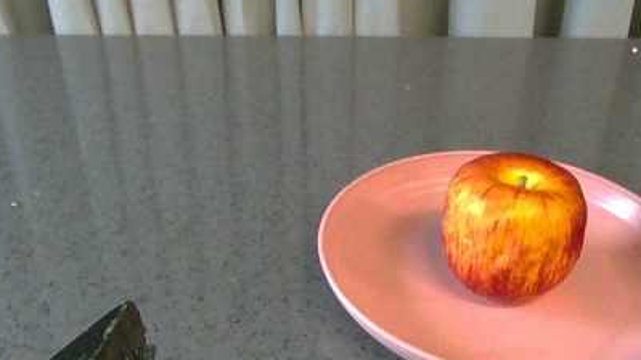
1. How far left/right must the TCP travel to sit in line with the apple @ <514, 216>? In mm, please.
68 mm right
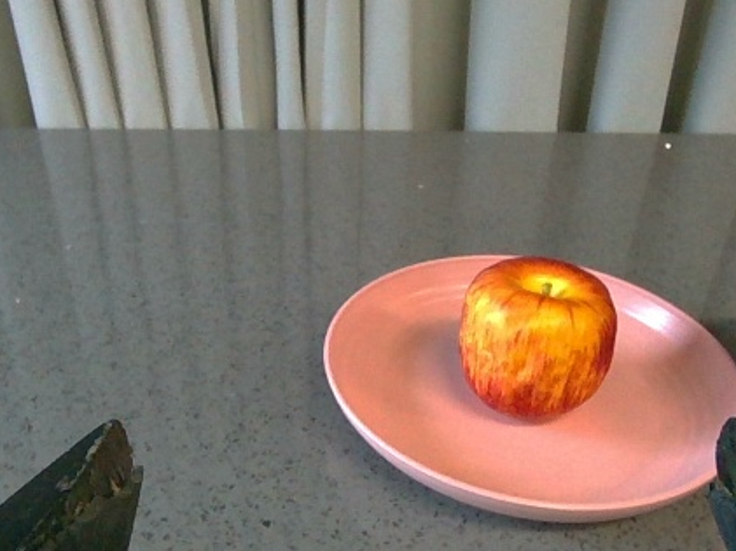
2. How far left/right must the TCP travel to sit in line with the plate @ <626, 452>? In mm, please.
114 mm right
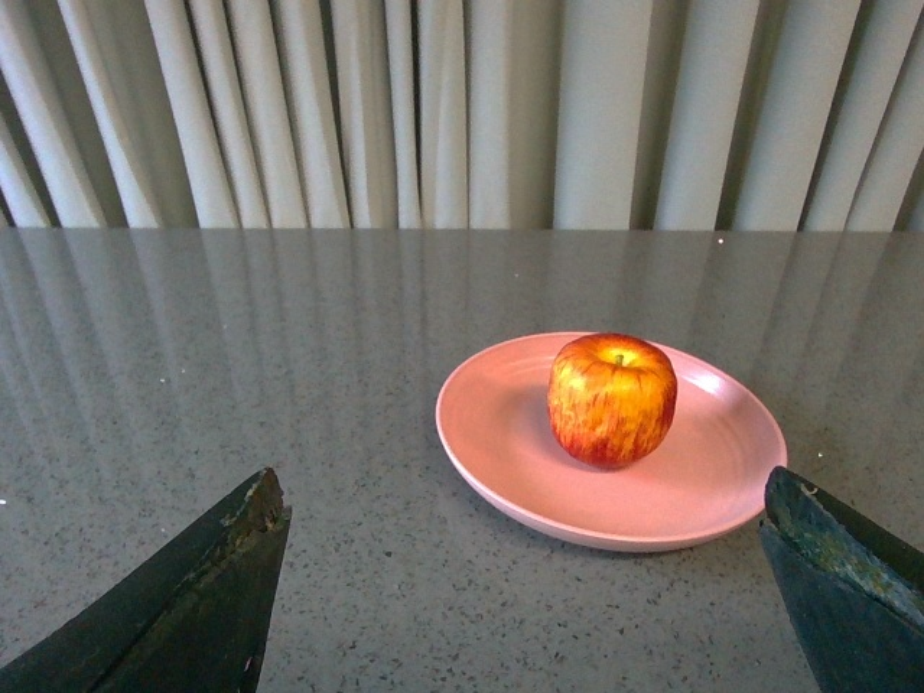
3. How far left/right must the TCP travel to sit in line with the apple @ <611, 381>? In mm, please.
67 mm right
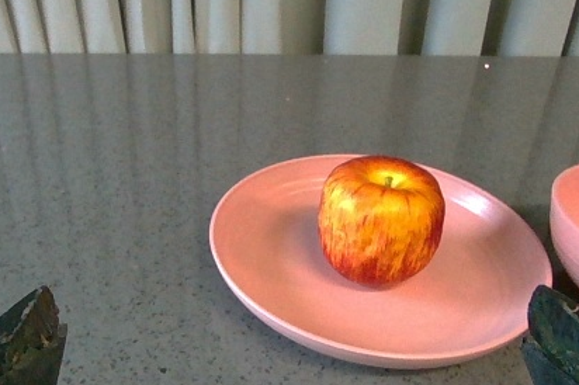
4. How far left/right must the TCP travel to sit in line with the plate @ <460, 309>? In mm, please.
117 mm right
